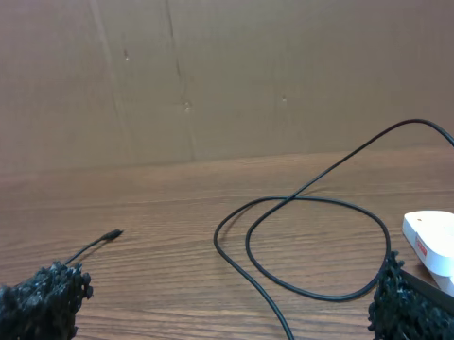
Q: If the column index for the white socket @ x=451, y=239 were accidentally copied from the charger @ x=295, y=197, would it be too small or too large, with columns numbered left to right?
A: too small
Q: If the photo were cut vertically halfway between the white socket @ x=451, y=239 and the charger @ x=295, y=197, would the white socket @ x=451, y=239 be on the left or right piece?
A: right
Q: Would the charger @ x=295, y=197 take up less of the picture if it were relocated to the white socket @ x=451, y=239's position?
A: no
